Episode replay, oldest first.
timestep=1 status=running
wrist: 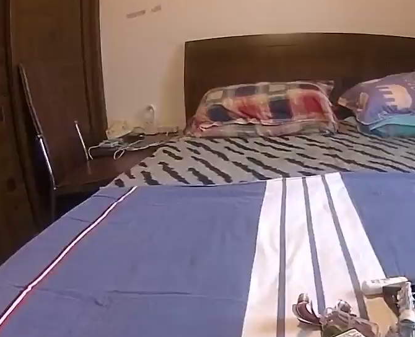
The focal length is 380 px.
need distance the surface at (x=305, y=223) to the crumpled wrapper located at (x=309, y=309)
~0.32 m
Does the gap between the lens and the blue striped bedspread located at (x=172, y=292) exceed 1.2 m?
no
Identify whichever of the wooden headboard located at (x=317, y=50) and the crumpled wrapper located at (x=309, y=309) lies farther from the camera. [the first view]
the wooden headboard
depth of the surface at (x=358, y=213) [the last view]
~0.73 m
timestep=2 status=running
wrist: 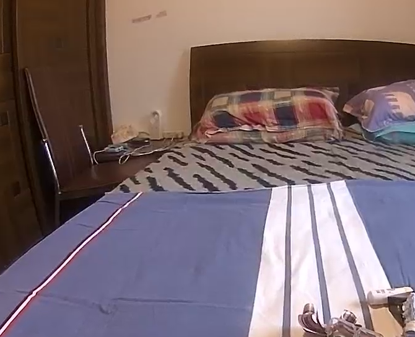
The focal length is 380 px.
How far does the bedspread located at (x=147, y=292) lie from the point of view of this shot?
~0.57 m
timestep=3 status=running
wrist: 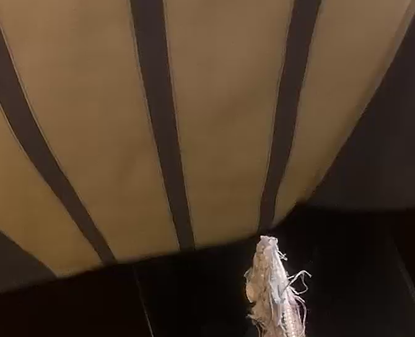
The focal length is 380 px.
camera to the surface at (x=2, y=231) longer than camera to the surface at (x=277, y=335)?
yes
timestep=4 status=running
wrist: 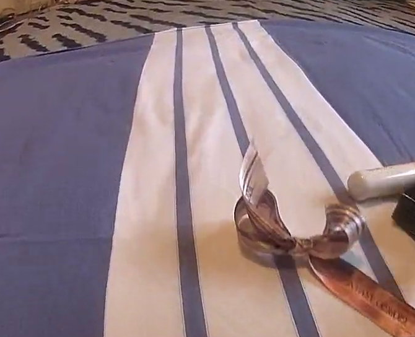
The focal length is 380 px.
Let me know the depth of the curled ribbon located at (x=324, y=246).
~0.18 m
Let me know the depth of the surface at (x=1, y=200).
~0.28 m
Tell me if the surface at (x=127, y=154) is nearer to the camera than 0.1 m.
no
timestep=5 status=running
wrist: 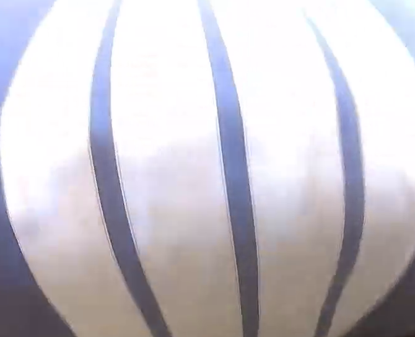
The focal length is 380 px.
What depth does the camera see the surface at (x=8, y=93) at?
~0.17 m
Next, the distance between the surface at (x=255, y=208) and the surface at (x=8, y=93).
~0.13 m
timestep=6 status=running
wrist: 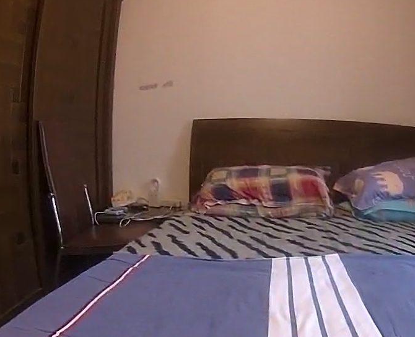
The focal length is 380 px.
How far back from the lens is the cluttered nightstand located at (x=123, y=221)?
~1.96 m
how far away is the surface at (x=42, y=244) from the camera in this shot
~1.68 m
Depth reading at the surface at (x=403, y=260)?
~0.99 m
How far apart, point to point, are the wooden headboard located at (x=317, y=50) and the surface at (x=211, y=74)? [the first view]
~0.57 m
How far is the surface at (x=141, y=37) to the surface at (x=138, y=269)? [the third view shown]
~0.17 m
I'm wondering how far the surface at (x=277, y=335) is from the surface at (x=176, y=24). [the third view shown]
~0.10 m
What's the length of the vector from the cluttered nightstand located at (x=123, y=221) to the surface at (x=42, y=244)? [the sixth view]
~0.45 m
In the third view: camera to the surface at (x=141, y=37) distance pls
~0.12 m
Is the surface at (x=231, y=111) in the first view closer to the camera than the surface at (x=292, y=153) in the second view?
no
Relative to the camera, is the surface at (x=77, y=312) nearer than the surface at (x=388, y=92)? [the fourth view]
yes
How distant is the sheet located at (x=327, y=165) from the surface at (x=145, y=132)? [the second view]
~1.32 m
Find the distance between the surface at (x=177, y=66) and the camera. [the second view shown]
~2.16 m
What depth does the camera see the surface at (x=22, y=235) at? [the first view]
~1.58 m
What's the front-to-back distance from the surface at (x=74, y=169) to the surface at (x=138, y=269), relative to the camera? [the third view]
~0.09 m
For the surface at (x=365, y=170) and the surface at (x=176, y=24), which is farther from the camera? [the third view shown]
the surface at (x=365, y=170)
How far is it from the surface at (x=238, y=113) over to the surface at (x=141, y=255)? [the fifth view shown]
~0.07 m
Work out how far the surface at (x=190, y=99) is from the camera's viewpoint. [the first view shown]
~2.08 m
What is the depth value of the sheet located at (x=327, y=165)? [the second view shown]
~1.22 m
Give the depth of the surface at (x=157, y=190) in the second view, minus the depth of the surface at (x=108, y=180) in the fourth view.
0.86 m
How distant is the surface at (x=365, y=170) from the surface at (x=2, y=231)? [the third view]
~0.22 m
